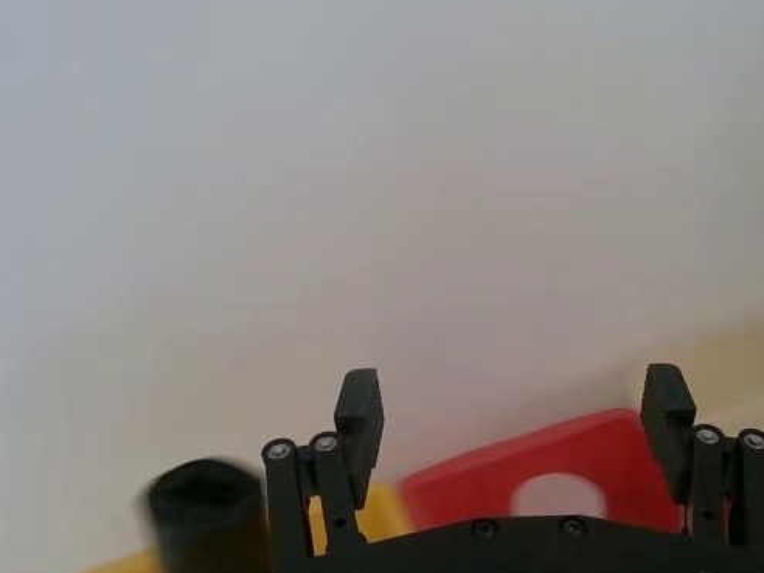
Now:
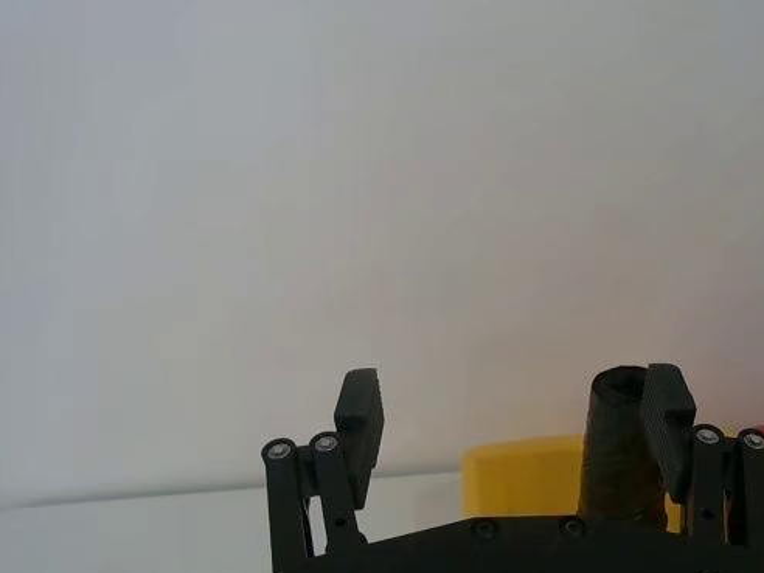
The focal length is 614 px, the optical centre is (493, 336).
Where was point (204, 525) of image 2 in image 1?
out of view
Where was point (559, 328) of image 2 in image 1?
[176, 399]
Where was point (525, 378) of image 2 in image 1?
[148, 462]
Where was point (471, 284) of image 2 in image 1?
[38, 366]
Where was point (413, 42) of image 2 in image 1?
out of view
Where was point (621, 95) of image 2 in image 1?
[188, 128]
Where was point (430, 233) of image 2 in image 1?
out of view
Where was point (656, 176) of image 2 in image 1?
[255, 216]
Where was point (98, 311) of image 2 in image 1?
out of view
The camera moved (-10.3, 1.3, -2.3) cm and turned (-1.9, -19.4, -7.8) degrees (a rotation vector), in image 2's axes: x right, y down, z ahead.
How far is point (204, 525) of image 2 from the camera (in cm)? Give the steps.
In image 1: out of view, so can't triangulate
Estimated depth ≈ 45.6 cm
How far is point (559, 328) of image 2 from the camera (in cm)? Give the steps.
In image 1: (176, 399)
Lens distortion: small
Without the rotation = (176, 399) rotated by (1.9, 19.4, 7.8) degrees = (404, 347)
Parallax in x = 404 − 559 = -155 px
Pixels from centre = 404 − 493 = -89 px
Depth = (focal length × move right − pixels from centre × move ahead) / parallax = (614 × (-10.3) − (-89) × (-2.3)) / (-155) = (-6324.2 − 204.7) / (-155) = -6528.9 / (-155) = 42.1 cm
